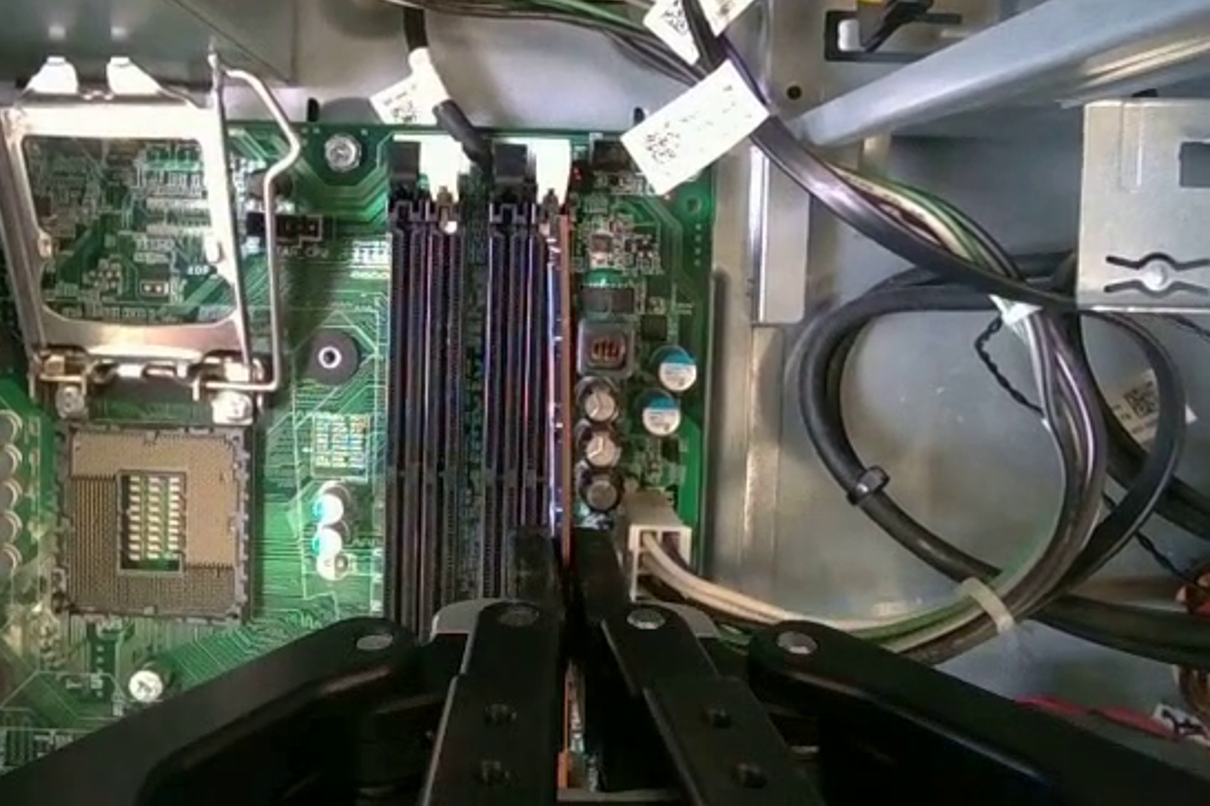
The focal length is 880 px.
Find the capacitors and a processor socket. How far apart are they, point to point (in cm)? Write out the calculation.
Capacitors: at (599, 408), depth ≈ 17.6 cm
Processor socket: at (149, 519), depth ≈ 18.9 cm
Offset across the image ≈ 9.9 cm
Depth offset = 18.9 - 17.6 = 1.3 cm
Straight-line distance = √(offset across the image² + depth offset²) = √(9.9² + 1.3²) = 10.0 cm
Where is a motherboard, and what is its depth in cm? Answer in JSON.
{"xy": [189, 632], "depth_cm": 19.0}
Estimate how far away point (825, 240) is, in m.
0.196
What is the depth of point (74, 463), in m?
0.186
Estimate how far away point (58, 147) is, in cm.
18.4
